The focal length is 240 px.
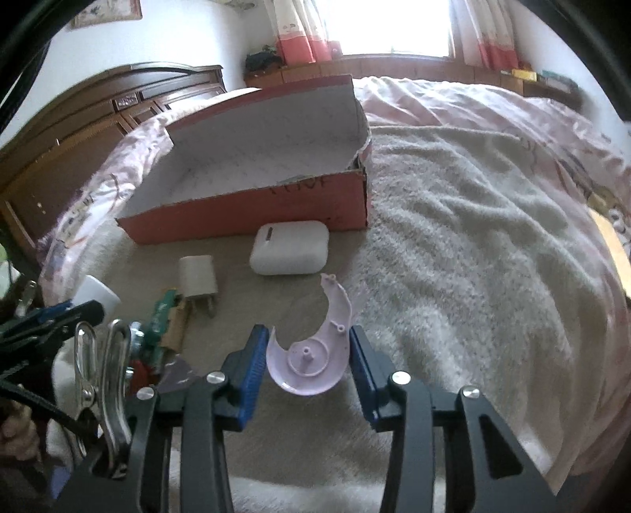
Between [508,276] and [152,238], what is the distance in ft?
1.089

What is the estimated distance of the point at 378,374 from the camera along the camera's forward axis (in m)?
0.077

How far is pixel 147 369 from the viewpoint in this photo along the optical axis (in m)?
0.132

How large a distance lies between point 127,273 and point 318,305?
0.748 ft

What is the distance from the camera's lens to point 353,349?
0.099 m

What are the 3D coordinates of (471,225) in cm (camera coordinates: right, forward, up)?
(13.2, 15.7, 3.5)

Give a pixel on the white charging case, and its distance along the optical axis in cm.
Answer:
(290, 253), 16.0 cm

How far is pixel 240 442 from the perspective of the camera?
0.360 feet

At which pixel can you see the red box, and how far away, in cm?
(252, 213), 18.2 cm

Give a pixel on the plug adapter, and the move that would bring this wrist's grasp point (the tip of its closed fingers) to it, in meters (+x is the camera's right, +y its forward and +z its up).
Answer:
(198, 278), offset (-0.076, 0.030, 0.030)

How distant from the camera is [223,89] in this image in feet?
4.885

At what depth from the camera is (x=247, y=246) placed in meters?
0.199

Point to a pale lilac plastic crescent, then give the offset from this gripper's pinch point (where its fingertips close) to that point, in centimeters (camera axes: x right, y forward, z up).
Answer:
(316, 355), offset (0.4, -1.6, -0.5)

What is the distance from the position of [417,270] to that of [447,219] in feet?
0.197

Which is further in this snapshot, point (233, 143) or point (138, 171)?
point (138, 171)

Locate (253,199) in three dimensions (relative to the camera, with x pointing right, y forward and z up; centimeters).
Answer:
(-3.7, 16.8, 5.2)

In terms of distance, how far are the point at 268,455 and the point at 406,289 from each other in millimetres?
130

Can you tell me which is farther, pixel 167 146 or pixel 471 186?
pixel 167 146

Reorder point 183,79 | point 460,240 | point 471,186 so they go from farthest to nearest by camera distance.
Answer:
point 183,79 > point 471,186 > point 460,240

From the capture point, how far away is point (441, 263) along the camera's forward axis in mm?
148

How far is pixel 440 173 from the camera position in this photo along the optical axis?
202mm
